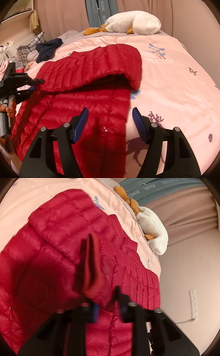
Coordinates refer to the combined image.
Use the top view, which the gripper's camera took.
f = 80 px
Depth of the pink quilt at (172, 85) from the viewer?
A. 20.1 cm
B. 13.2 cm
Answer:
A
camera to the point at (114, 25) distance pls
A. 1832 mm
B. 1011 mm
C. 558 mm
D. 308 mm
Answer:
C
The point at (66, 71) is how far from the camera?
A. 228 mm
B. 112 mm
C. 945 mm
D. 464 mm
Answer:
A
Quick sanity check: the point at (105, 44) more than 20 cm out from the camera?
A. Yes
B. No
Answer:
A
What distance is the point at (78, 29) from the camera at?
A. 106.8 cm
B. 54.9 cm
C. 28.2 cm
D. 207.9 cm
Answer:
A
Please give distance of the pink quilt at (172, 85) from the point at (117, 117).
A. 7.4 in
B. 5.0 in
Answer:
A
